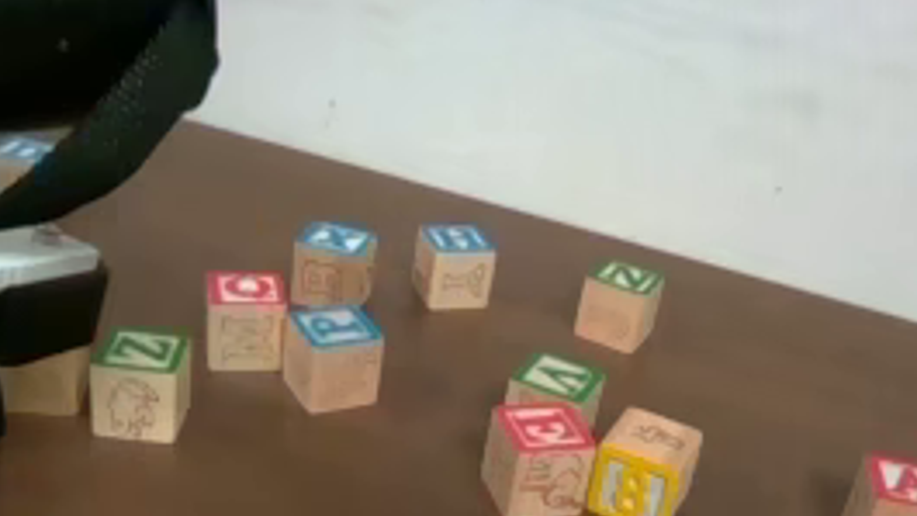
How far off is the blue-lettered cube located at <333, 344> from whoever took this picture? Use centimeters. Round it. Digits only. 44
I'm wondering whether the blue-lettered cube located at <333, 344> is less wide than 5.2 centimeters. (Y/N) Y
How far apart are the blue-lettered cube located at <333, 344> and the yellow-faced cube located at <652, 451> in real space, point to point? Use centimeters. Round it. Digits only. 13
